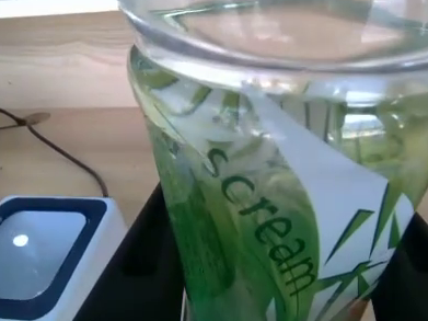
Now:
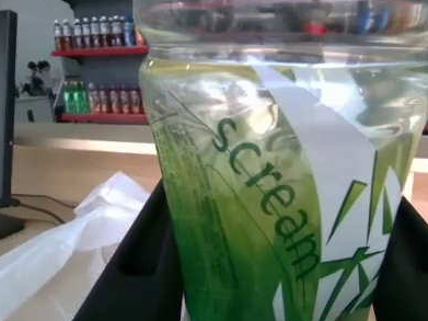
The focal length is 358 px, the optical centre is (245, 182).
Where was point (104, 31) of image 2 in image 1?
out of view
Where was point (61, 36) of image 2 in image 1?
out of view
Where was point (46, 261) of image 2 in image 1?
out of view
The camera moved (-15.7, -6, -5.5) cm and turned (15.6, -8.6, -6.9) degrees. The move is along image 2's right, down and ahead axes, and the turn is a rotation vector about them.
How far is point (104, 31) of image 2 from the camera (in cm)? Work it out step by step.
Match in image 1: out of view, so can't triangulate
Depth ≈ 197.5 cm
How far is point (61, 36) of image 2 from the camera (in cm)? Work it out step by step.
Match in image 1: out of view, so can't triangulate
Depth ≈ 196.9 cm
